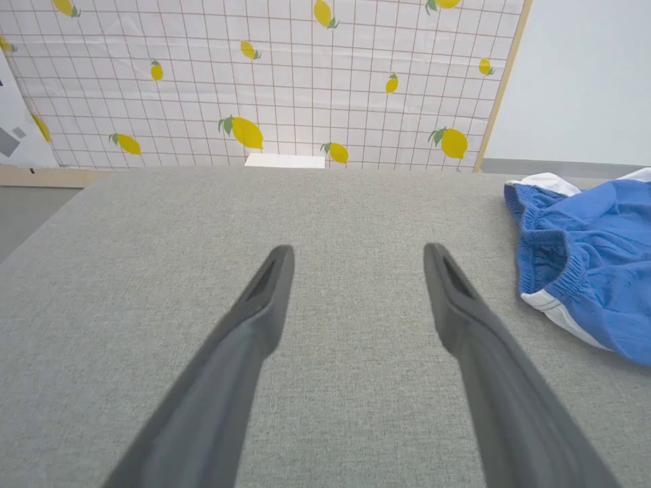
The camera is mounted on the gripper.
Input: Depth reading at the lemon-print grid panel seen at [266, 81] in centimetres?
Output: 84.4
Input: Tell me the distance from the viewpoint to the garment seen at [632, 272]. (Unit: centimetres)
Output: 26.7
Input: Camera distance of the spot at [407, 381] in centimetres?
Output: 22.5
